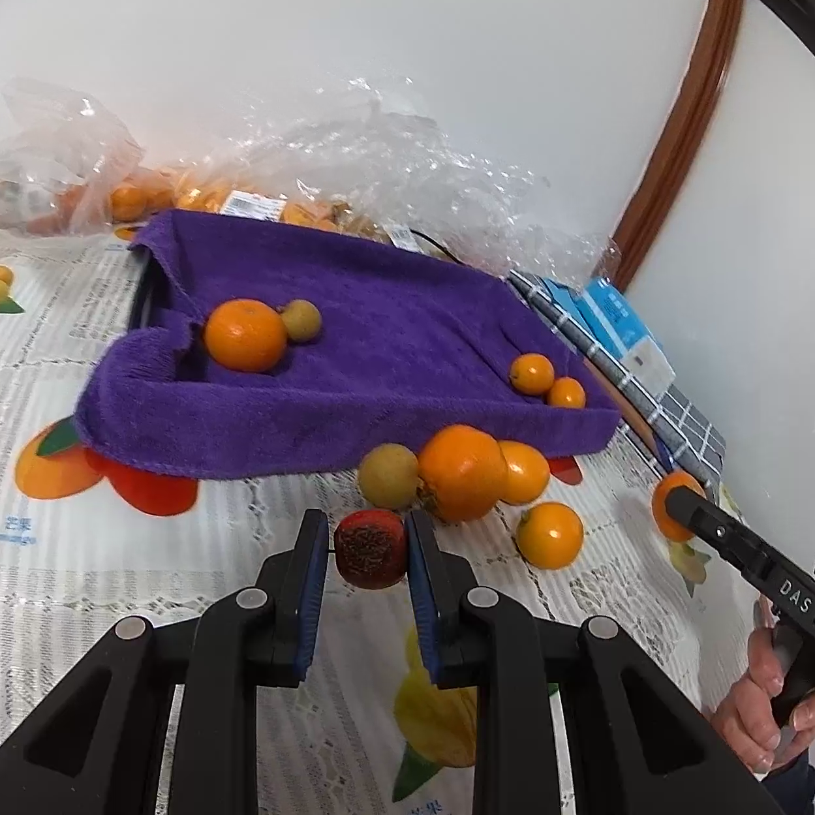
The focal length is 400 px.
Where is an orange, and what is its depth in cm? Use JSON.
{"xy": [246, 336], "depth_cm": 18.1}
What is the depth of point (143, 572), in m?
0.115
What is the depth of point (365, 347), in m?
0.256
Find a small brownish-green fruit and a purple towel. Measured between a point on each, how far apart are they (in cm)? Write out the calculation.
Small brownish-green fruit: pixel (387, 474), depth: about 16.3 cm
Purple towel: pixel (416, 348), depth: about 28.0 cm
Difference across the image: about 7.8 cm
Depth difference = 28.0 - 16.3 = 11.7 cm
Straight-line distance = sqrt(difference across the image^2 + depth difference^2) = sqrt(7.8^2 + 11.7^2) = 14.1 cm
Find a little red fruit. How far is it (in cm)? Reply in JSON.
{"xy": [369, 539], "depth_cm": 11.0}
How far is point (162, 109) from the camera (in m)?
0.301
